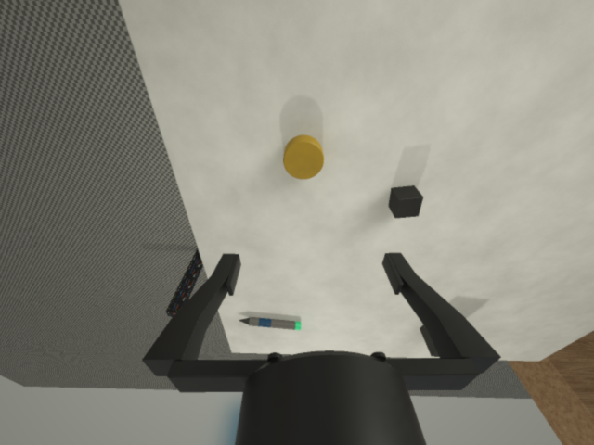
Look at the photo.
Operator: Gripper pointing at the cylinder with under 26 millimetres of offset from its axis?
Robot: Yes
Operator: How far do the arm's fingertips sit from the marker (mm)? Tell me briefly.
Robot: Something like 418 millimetres.
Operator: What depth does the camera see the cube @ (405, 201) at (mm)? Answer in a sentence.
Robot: The cube @ (405, 201) sits about 280 millimetres away.
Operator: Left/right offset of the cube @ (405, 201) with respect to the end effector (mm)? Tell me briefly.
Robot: 126 millimetres to the right, more or less.
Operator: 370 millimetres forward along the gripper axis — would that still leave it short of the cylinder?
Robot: No
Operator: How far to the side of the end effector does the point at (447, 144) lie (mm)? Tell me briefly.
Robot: About 169 millimetres to the right, I think.
